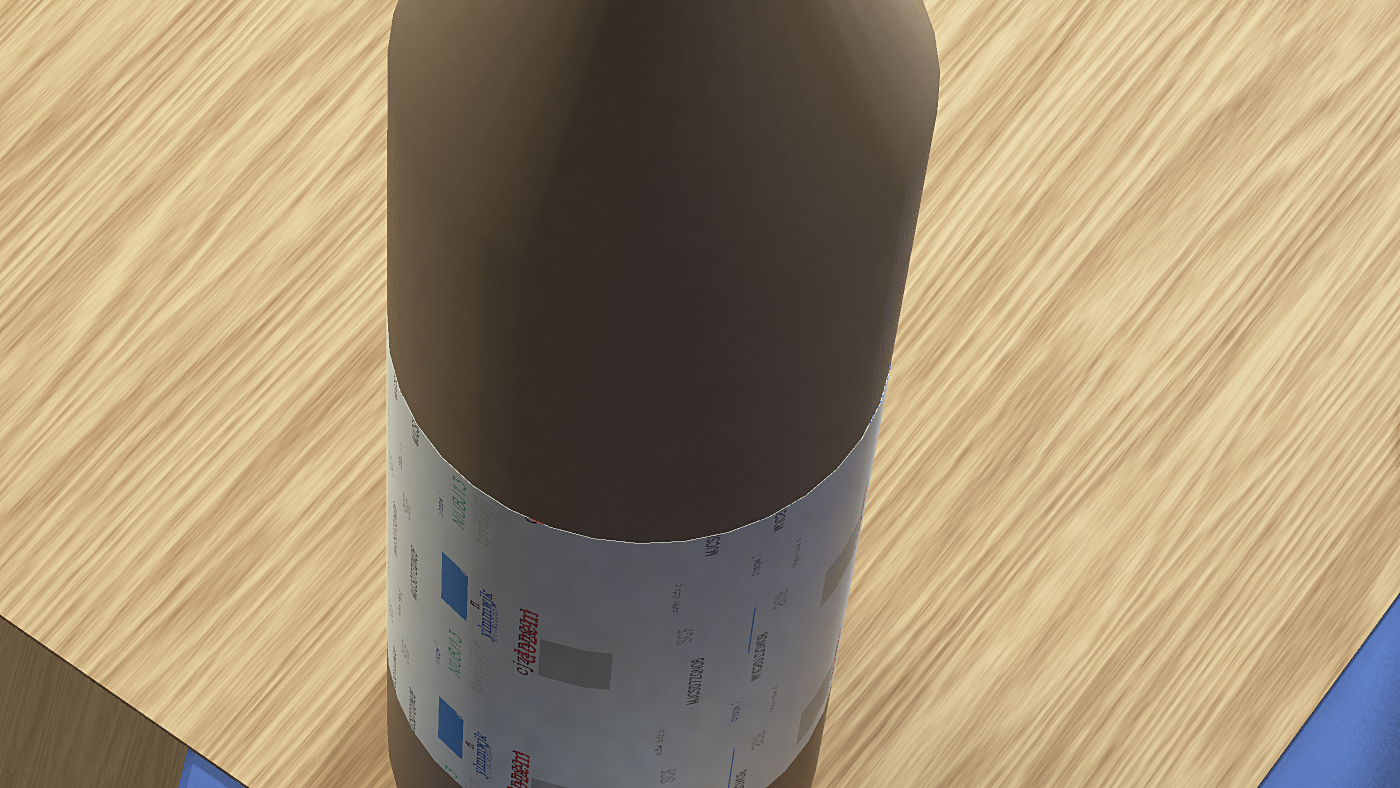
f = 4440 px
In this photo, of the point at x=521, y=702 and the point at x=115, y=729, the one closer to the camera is the point at x=521, y=702.
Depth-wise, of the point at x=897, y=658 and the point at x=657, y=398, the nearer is the point at x=657, y=398.
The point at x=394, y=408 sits 30 inches from the camera.
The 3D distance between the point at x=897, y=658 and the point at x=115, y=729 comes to 38 inches.
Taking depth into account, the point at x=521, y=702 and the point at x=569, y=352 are 5 inches apart.
